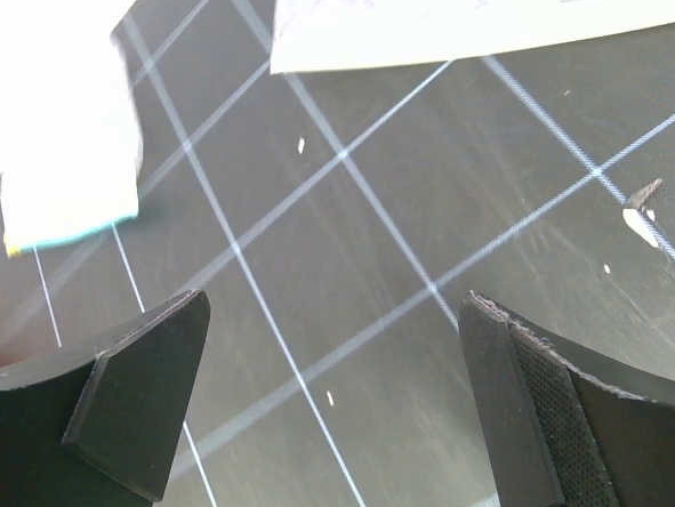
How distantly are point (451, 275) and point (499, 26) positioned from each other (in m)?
0.150

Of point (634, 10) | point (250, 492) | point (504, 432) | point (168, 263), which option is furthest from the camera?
point (168, 263)

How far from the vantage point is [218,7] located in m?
0.383

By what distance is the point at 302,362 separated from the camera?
288 mm

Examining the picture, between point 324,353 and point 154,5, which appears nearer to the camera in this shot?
point 324,353

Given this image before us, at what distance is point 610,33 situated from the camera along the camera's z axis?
0.762 feet

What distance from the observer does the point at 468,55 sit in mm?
268

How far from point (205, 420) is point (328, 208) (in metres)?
0.174

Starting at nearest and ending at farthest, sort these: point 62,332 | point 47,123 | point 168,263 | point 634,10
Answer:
point 634,10 < point 168,263 < point 62,332 < point 47,123

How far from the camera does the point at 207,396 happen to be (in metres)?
0.320

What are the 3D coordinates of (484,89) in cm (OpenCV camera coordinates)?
(8.6, -9.6, 26.0)

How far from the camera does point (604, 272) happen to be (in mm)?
216

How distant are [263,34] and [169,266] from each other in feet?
0.653

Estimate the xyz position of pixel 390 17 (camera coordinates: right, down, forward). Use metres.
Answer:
(0.035, -0.158, 0.297)

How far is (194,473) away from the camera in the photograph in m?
0.314

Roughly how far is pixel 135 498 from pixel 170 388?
2.6 centimetres

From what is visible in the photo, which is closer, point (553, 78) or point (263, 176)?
point (553, 78)

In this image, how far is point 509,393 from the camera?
106 millimetres

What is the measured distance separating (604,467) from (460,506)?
0.190 metres

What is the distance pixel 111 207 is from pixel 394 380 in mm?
274

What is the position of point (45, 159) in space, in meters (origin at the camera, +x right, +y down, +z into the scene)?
(-0.282, -0.091, 0.429)

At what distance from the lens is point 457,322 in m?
0.246

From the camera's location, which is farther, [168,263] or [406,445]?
[168,263]
